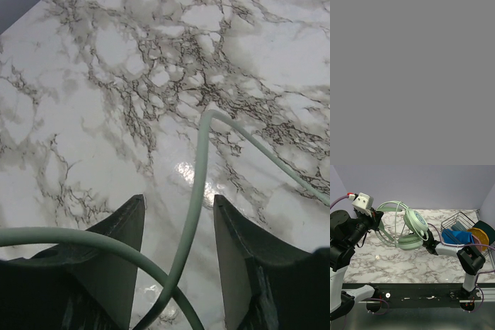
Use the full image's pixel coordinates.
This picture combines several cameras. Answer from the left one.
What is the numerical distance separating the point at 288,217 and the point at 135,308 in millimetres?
156

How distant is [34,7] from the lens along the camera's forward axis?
18.43 inches

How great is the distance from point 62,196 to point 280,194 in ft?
0.748

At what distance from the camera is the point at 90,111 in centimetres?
34.6

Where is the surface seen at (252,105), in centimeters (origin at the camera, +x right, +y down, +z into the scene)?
(8.9, -6.0, 27.7)

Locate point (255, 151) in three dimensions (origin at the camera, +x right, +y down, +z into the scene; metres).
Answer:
(0.086, -0.013, 0.260)

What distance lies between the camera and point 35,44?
43.1cm

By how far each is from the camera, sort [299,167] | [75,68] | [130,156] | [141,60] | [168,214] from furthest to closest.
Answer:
[75,68] → [141,60] → [130,156] → [168,214] → [299,167]

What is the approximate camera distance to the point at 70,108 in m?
0.360

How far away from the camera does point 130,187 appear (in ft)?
0.957

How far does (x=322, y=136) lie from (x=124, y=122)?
0.209 meters

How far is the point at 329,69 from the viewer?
263 millimetres

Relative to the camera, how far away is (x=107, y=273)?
3.26 inches

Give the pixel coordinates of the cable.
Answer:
(193,207)

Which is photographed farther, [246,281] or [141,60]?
[141,60]

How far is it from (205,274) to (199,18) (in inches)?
11.73

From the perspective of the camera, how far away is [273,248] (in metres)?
0.075

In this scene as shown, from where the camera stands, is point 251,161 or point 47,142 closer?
point 251,161
